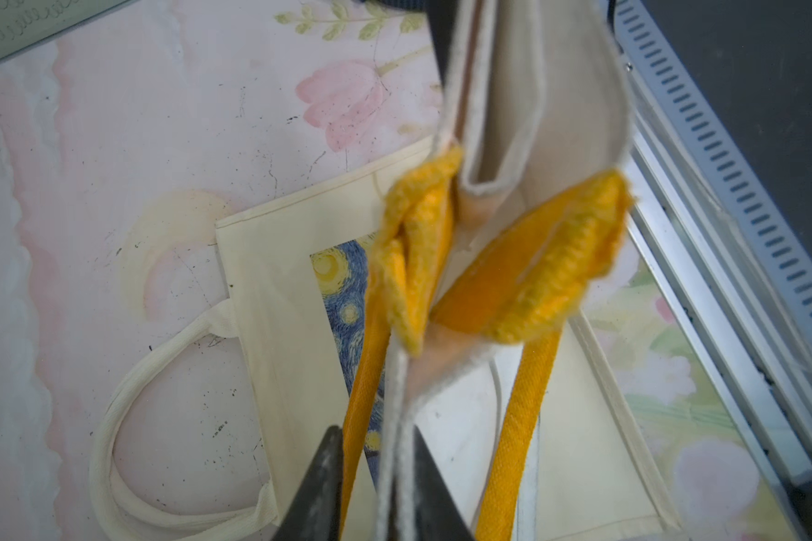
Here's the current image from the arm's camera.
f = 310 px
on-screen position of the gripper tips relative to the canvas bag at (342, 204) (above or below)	below
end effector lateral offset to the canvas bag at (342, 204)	3.1 centimetres left
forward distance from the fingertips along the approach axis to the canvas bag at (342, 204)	26.7 centimetres
